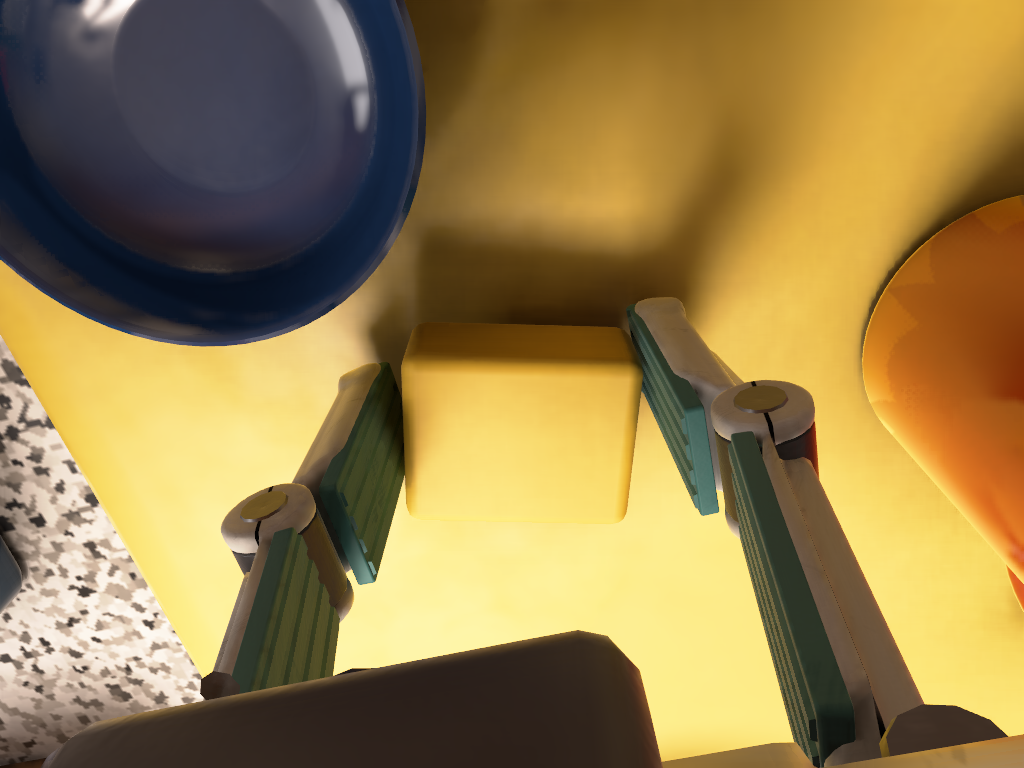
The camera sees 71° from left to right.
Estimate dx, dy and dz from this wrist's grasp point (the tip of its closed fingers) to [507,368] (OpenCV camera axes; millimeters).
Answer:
(-2, -9, -12)

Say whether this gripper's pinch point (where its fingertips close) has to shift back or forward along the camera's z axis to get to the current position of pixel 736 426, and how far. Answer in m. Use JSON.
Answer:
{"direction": "back", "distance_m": 0.053}

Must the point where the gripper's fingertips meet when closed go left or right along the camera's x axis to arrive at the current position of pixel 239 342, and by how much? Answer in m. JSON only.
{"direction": "left", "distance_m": 0.061}

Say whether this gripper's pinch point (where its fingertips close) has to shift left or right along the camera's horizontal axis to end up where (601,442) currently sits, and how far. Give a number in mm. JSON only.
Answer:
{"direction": "right", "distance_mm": 19}

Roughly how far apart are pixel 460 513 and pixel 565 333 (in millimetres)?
51

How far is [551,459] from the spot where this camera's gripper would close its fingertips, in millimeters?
15

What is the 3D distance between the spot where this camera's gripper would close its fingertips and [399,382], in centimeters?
4.4

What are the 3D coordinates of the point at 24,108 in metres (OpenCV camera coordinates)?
(-0.105, -0.059, 0.156)

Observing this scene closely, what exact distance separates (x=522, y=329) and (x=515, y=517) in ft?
0.151

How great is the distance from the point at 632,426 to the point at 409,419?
0.168ft

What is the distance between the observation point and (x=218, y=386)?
20.2cm

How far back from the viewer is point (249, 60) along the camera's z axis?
16.0 cm

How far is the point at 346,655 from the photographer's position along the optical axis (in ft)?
0.807

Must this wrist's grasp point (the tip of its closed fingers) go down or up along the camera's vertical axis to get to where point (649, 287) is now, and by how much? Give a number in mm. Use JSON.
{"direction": "up", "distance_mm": 31}

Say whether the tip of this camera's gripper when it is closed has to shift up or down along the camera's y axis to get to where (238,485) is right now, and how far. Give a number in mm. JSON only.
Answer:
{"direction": "down", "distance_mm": 25}

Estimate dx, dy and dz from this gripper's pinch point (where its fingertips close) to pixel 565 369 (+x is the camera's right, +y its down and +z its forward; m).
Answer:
(0.010, -0.009, -0.012)

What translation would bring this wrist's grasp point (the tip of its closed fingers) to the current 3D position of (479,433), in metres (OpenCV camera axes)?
(-0.009, 0.006, -0.006)

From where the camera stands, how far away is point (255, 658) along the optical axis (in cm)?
9.8

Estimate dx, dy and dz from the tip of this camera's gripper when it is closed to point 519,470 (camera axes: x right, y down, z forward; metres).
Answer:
(0.000, 0.015, -0.002)

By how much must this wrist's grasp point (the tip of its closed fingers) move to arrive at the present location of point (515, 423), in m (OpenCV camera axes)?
(-0.001, 0.004, -0.007)
